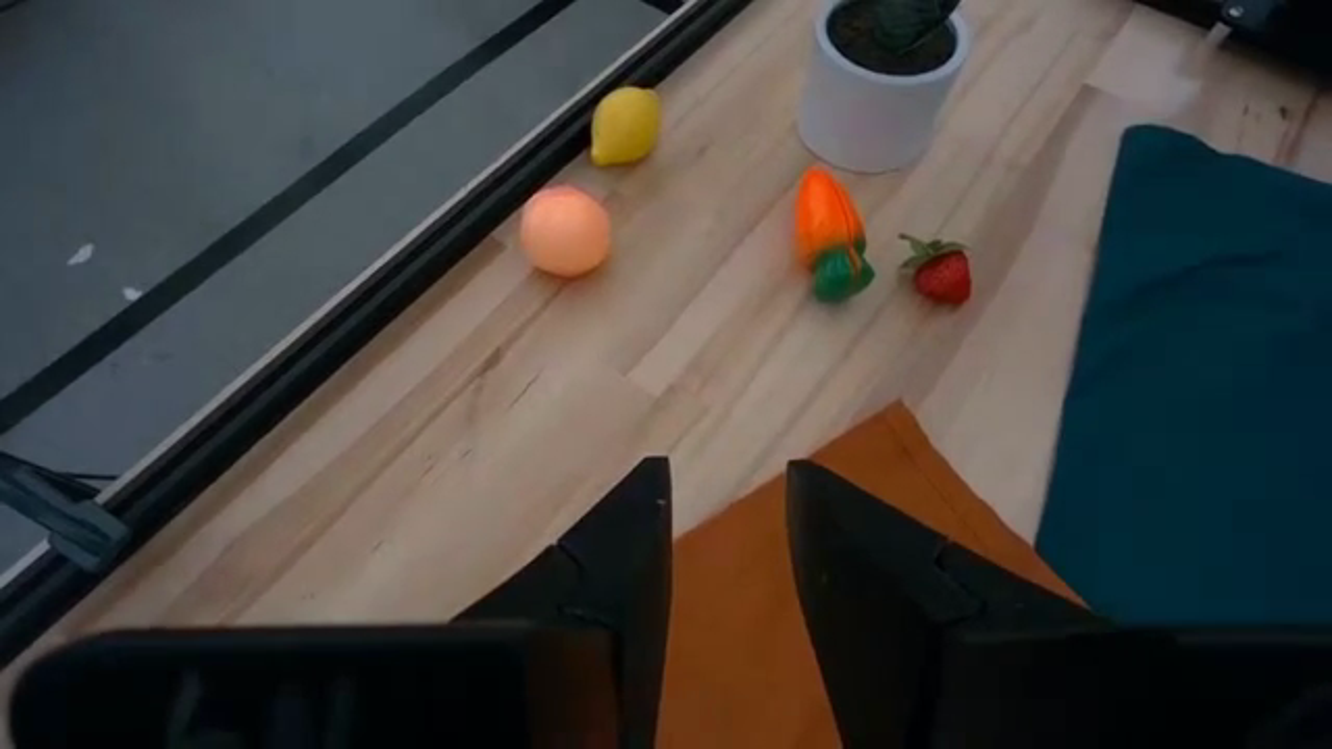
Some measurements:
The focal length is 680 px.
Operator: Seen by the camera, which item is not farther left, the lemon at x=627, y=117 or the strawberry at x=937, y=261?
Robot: The strawberry
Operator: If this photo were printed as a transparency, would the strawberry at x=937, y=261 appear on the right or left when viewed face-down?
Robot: Left
